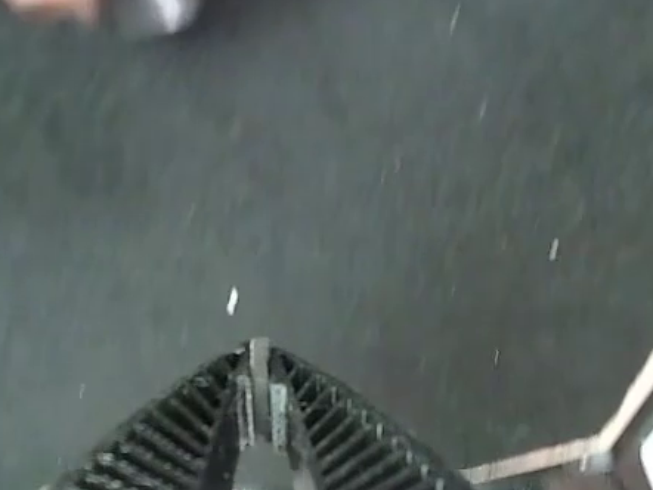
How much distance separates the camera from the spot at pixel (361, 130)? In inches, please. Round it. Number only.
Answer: 5
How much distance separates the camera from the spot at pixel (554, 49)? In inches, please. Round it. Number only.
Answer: 5
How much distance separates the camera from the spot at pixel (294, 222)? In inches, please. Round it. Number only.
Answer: 6
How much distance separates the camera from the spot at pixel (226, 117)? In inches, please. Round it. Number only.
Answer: 5
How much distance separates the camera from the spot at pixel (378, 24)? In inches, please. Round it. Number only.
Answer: 5
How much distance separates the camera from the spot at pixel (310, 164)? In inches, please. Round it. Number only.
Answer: 6
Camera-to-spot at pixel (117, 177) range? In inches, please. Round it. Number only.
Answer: 6
